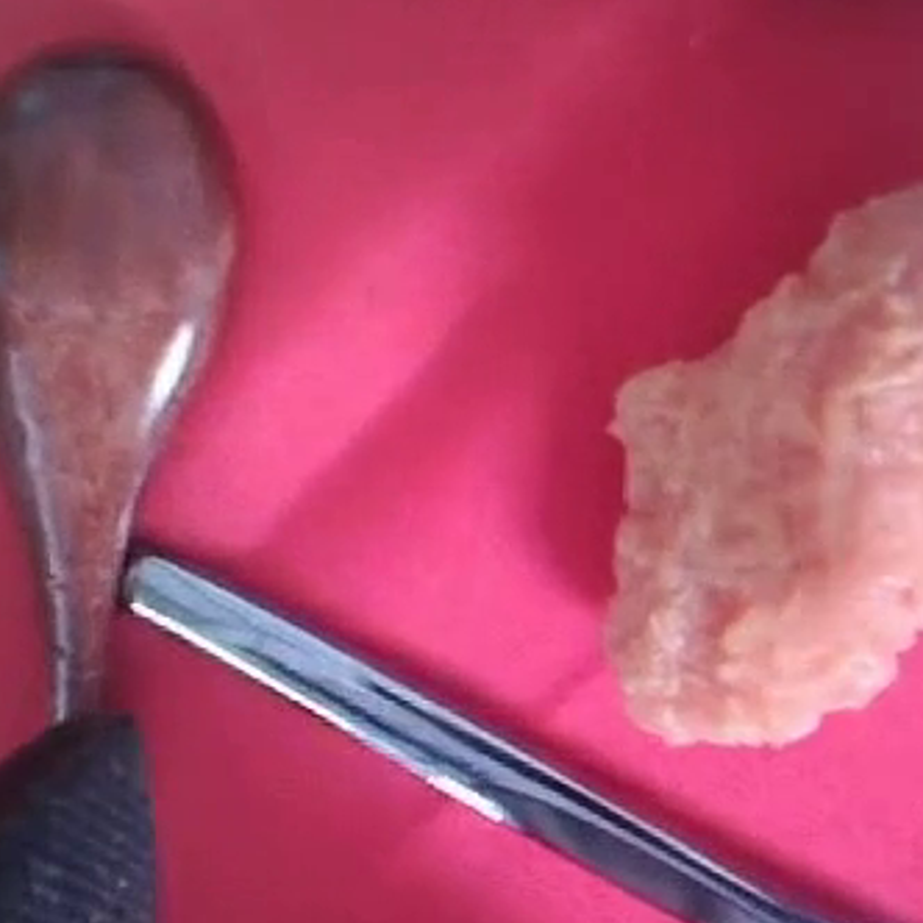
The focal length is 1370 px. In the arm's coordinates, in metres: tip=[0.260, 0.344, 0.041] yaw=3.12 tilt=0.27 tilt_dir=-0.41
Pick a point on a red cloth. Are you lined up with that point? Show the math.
Red cloth: at (543, 126)
Going straight down, the gripper lands at: (659, 663)
Gap right in the image: about -0.020 m
Gap up in the image: about 0.057 m
Image right, in the arm's axes = (cos(yaw), sin(yaw)) = (cos(3.12), sin(3.12)) = (-1.000, 0.022)
Image up, in the arm's axes = (-sin(yaw), cos(yaw)) = (-0.022, -1.000)
Move = gap right * image right + gap up * image up = -0.020 * (-1.000, 0.022) + 0.057 * (-0.022, -1.000) = (0.019, -0.057) m
Goal = tip + move = (0.260, 0.344) + (0.019, -0.057) = (0.279, 0.287) m
Length of the move = sqrt(0.019^2 + (-0.057)^2) = 0.060 m
Lined up (within 0.02 m)? 0.060 >= 0.02, so no
